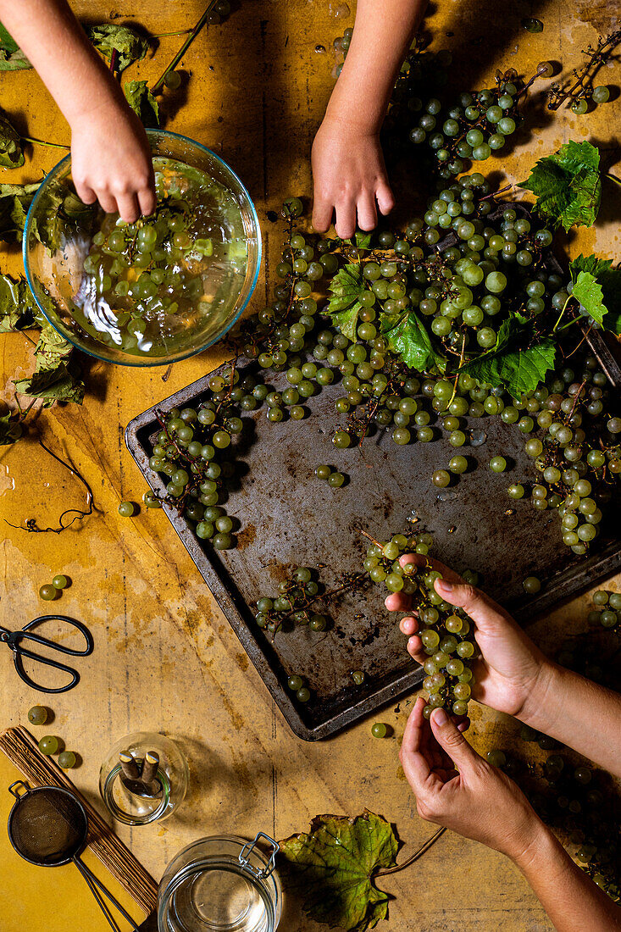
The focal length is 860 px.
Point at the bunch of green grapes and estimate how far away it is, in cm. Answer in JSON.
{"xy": [431, 621], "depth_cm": 73.7}
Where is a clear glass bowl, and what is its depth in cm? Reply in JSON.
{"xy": [74, 254], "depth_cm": 73.0}
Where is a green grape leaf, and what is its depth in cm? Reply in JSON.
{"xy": [513, 367], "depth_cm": 77.4}
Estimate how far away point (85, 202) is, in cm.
70.4
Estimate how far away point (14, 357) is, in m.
0.86
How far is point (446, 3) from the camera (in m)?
0.84
